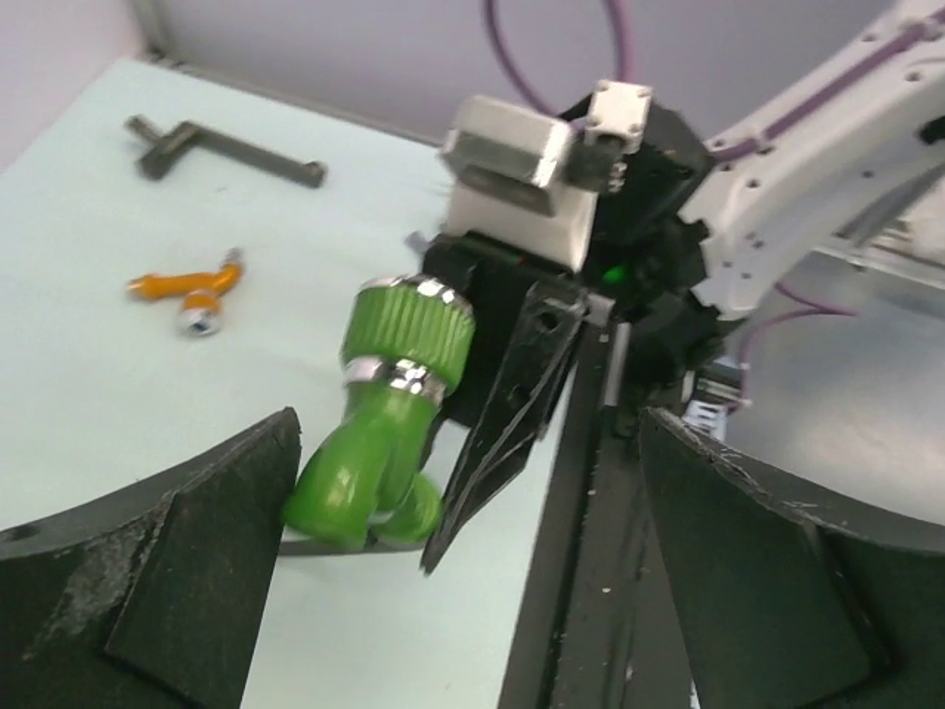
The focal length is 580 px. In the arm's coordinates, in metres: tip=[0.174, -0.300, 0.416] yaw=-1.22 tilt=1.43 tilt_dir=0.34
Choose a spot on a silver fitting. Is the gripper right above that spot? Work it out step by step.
Silver fitting: at (402, 375)
Where the gripper would land: (449, 523)
Error right in the image ~ -0.019 m
Error up in the image ~ 0.018 m
Image right, in the arm's axes = (cos(yaw), sin(yaw)) = (cos(-1.22), sin(-1.22)) = (0.344, -0.939)
Image up, in the arm's axes = (-sin(yaw), cos(yaw)) = (0.939, 0.344)
Move = error right * image right + error up * image up = -0.019 * (0.344, -0.939) + 0.018 * (0.939, 0.344) = (0.010, 0.024) m
Target = tip + move = (0.174, -0.300) + (0.010, 0.024) = (0.184, -0.276) m
Length of the move = sqrt(0.010**2 + 0.024**2) = 0.026 m
Lined up (within 0.02 m)? 0.026 >= 0.02, so no
